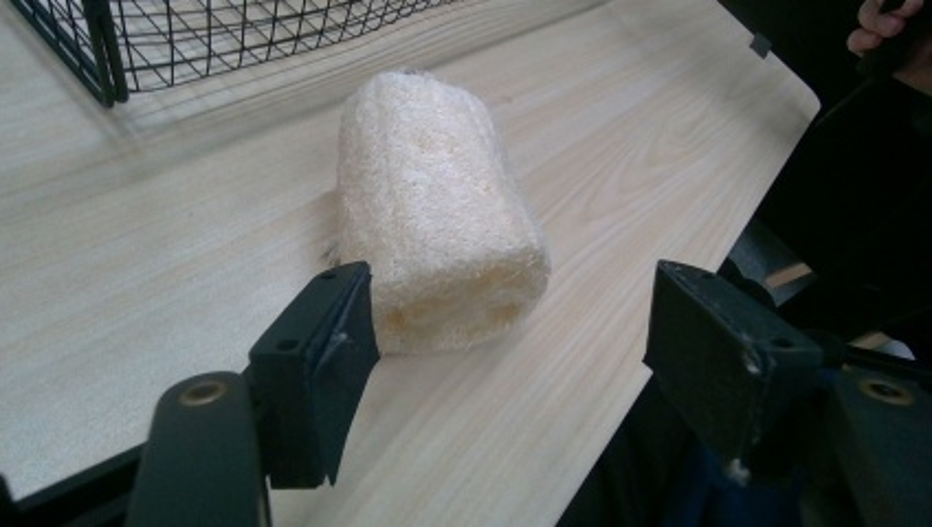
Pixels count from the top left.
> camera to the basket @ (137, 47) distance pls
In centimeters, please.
I'd estimate 18 centimeters.
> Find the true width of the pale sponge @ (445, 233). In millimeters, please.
My estimate is 53 millimeters.
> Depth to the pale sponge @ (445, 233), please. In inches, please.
Roughly 5 inches from the viewpoint.
